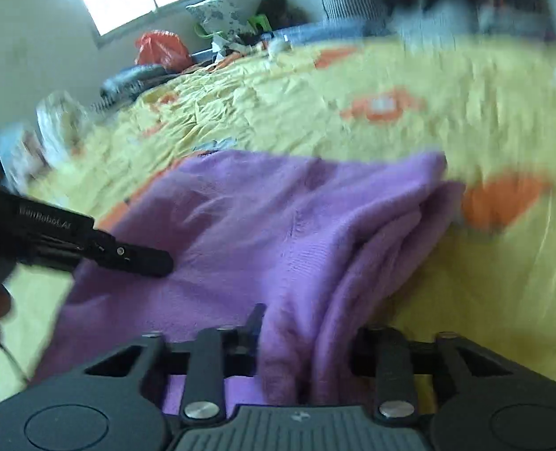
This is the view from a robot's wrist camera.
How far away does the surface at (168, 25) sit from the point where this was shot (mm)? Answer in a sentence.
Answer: The surface at (168, 25) appears at a camera distance of 2177 millimetres.
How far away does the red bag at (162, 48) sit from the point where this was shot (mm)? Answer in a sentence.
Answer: The red bag at (162, 48) appears at a camera distance of 1487 millimetres.
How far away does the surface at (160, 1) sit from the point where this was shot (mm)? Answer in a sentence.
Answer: The surface at (160, 1) appears at a camera distance of 2070 millimetres.
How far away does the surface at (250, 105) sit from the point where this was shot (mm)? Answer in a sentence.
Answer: The surface at (250, 105) appears at a camera distance of 496 millimetres.
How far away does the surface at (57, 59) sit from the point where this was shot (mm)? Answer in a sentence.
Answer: The surface at (57, 59) appears at a camera distance of 1707 millimetres.
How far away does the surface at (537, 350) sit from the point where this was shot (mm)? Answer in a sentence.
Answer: The surface at (537, 350) appears at a camera distance of 108 millimetres.
